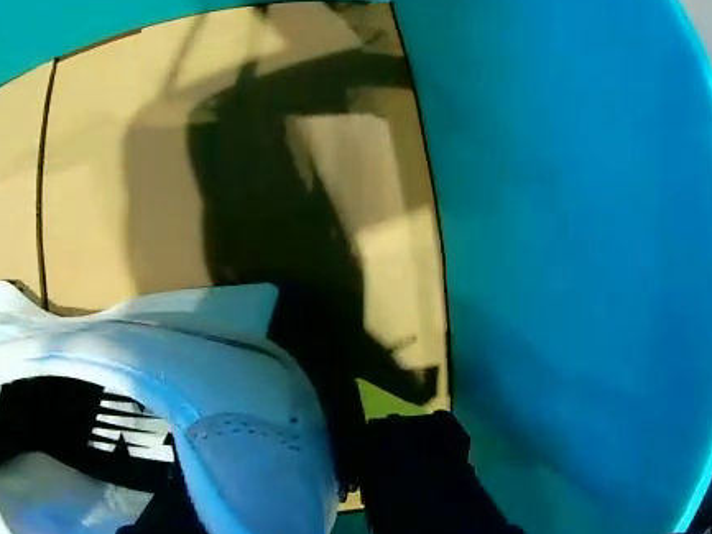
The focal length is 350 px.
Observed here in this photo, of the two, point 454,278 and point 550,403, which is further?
point 454,278

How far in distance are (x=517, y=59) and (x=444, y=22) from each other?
53mm

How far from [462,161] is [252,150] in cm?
9.3

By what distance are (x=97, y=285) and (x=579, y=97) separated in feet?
0.66

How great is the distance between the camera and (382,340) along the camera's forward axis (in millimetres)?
157

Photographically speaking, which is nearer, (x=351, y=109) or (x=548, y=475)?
(x=548, y=475)

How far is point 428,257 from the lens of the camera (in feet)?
0.53

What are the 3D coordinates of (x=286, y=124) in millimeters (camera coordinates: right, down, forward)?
(-32, -67, 151)

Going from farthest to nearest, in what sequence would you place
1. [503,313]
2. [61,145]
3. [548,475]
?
[61,145] → [503,313] → [548,475]

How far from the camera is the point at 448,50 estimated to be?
0.382 ft

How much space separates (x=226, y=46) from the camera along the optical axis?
0.15 m

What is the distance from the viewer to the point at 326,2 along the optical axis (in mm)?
154

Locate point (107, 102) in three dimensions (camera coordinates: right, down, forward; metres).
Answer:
(-0.132, -0.088, 0.136)

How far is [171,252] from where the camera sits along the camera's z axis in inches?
5.65

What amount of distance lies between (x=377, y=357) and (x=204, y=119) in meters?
0.14

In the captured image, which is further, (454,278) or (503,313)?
(454,278)

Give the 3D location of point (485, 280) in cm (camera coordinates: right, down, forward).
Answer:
(4.8, 0.5, 12.3)

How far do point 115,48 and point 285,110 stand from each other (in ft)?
0.39

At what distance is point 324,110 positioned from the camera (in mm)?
154

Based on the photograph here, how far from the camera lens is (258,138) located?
149mm

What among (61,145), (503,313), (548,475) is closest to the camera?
(548,475)

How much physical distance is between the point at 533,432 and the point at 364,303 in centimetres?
9.1

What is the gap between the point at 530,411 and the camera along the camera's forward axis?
0.315 feet
